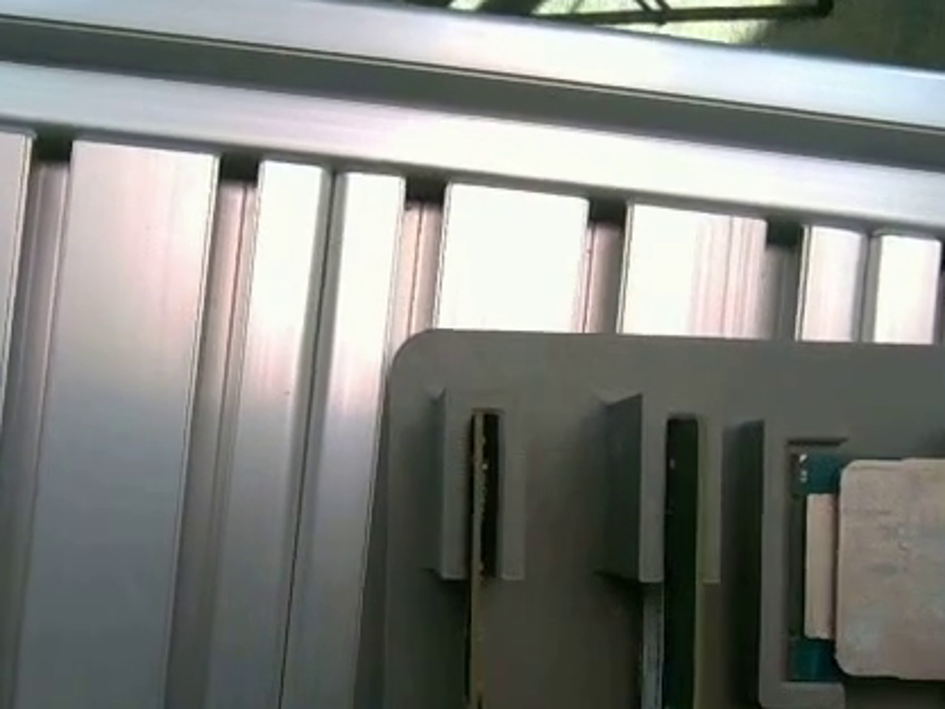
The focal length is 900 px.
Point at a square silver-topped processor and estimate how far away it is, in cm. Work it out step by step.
Location: (939, 535)
Edges: (938, 460), (938, 678)
Size in pixels = 678 − 460 = 218 px
Physical size ≈ 4.3 cm
Depth = focal length × physical size ÷ size in pixels = 900 × 4.3 ÷ 218 = 17.8 cm
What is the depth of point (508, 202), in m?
0.192
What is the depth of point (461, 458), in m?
0.162
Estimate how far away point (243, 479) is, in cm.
18.8
